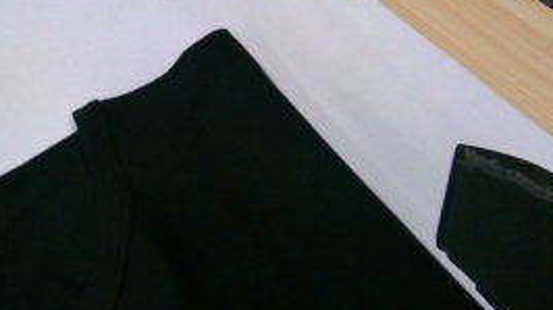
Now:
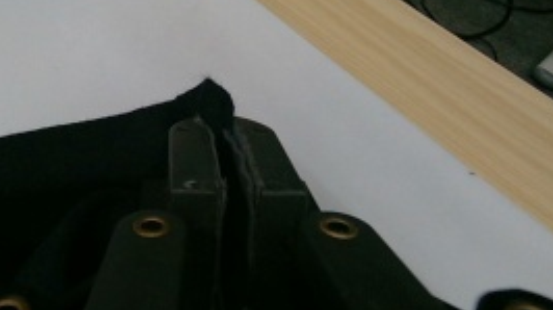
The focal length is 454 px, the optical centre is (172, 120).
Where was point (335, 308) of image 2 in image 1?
on the gripper
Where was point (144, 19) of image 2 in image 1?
[276, 33]
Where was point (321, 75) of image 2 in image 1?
[477, 104]
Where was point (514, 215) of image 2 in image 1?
out of view
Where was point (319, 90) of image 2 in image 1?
[475, 120]
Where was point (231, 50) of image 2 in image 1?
[373, 71]
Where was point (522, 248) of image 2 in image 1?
out of view
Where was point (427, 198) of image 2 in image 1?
out of view
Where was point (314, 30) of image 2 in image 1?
[462, 50]
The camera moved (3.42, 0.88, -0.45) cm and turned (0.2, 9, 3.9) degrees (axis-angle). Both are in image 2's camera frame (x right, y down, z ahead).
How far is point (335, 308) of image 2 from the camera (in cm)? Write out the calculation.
Match in image 1: it moves with the camera, so can't triangulate
Depth ≈ 5.7 cm
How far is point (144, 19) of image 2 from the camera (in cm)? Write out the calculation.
Match in image 1: (276, 33)
Lens distortion: small
With the camera's turn undone = (276, 33) rotated by (-0.2, -9, -3.9) degrees = (197, 32)
Shift in x = 197 - 144 = 53 px
Pixels from centre = 197 - 172 = 25 px
Depth = (focal length × move right - pixels from centre × move ahead) / shift = (454 × 3.42 - 25 × (-0.45)) / 53 = (1552.68 - (-11.25)) / 53 = 1563.93 / 53 = 29.5 cm
